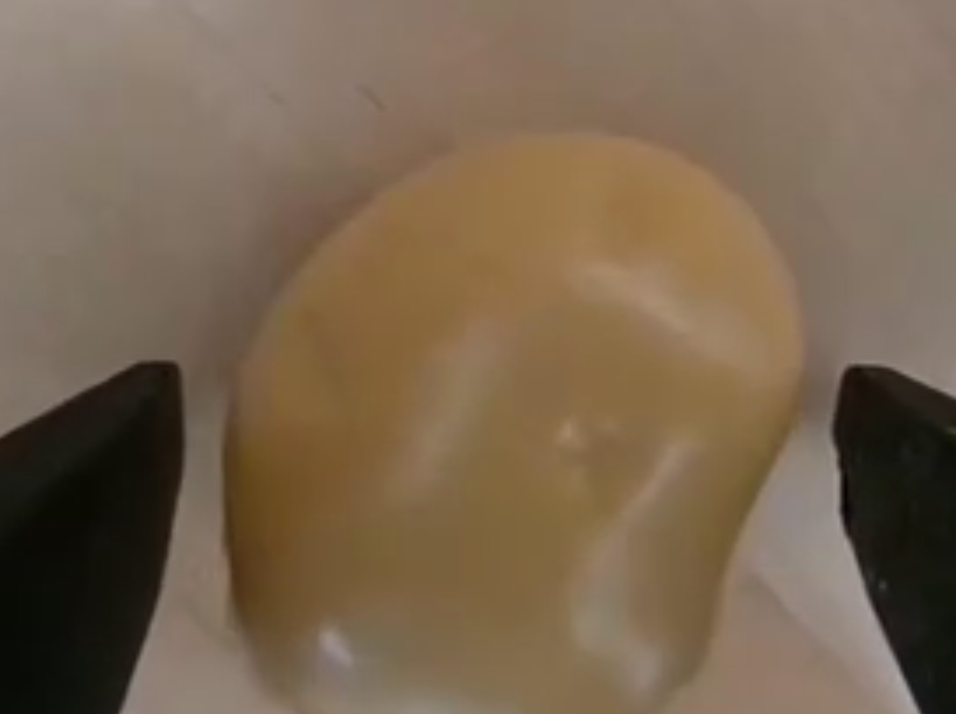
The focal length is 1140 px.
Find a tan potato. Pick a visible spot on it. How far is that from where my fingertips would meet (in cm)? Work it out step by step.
Where the fingertips would meet: pixel (518, 416), depth ≈ 11.0 cm
Tan potato: pixel (516, 411), depth ≈ 8.5 cm
Forward = object depth − fingertip depth = 8.5 − 11.0 = -2.5 cm
Right of the fingertips ≈ -0.2 cm
Down from the fingertips ≈ -0.5 cm
Straight-line distance = √(forward² + right² + down²) = √((-2.5)² + (-0.2)² + (-0.5)²) = 2.6 cm
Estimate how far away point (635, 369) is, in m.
0.085
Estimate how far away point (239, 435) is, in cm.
9.5
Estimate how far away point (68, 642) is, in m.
0.078
